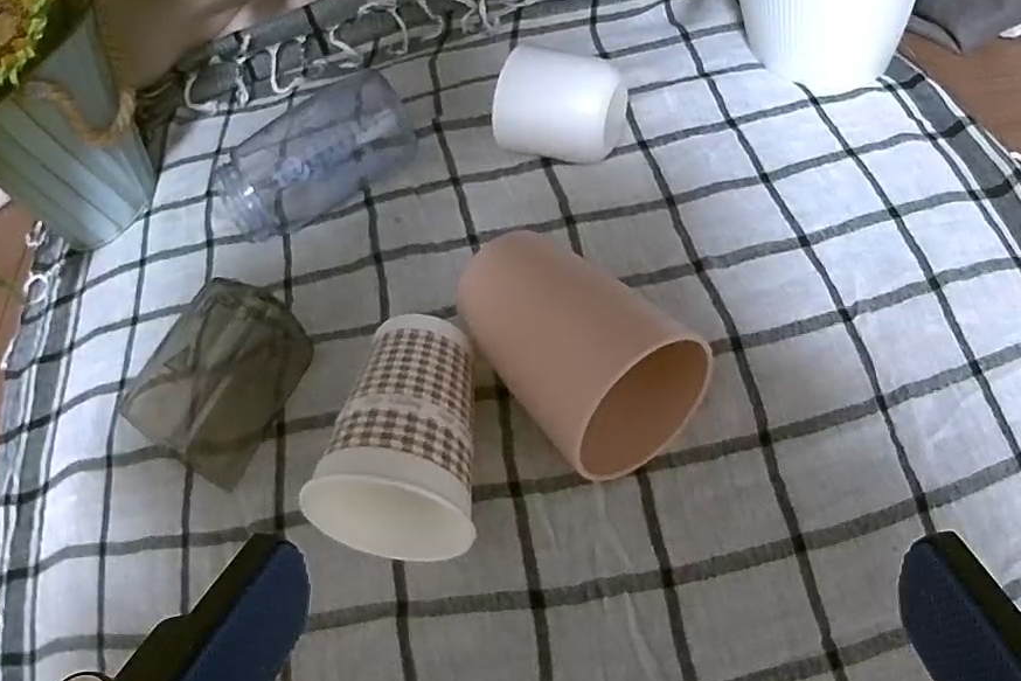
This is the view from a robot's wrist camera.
1. If pixels are streamed from the bottom row upward, does the pink cup near [606, 375] arrive before the white cup near [562, 106]?
(A) yes
(B) no
A
2. Say someone nudges the sunflower pot near [68, 153] straight away from the middle of the picture. Would it slide right or left?
(A) left
(B) right
A
3. Reading the picture downward from its upper edge, which comes last, the pink cup near [606, 375] or the white cup near [562, 106]?
(A) the pink cup
(B) the white cup
A
4. Swinging the camera right or left would put the sunflower pot near [68, 153] farther from the centre of view. Which is it?
(A) right
(B) left
A
5. If a photographer sorted just the pink cup near [606, 375] and the white cup near [562, 106] into near and far layers, would the pink cup near [606, 375] go in the background or the foreground?
(A) the background
(B) the foreground
B
